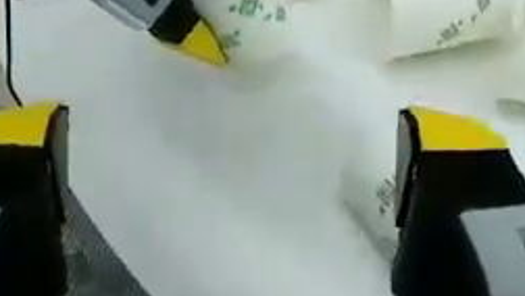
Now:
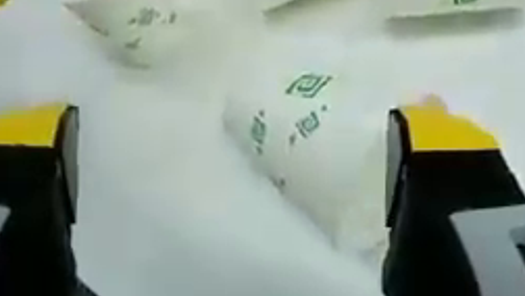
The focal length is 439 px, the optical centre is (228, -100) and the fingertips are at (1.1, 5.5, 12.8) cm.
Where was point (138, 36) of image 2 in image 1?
[238, 27]
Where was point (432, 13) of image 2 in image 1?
out of view
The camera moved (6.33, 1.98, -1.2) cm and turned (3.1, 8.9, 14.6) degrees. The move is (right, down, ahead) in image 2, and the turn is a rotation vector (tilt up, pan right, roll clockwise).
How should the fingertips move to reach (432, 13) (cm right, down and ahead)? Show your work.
Same point in image 1: out of view, so can't triangulate
Depth by eye: about 21.3 cm
Right of the camera: about 11.0 cm
Down from the camera: about 6.1 cm
From the fingertips = (right, down, depth) - fingertips = (11.0, 6.1, 21.3) - (1.1, 5.5, 12.8) = (9.9, 0.6, 8.5) cm
If I closed now, would that point be between the fingertips? no
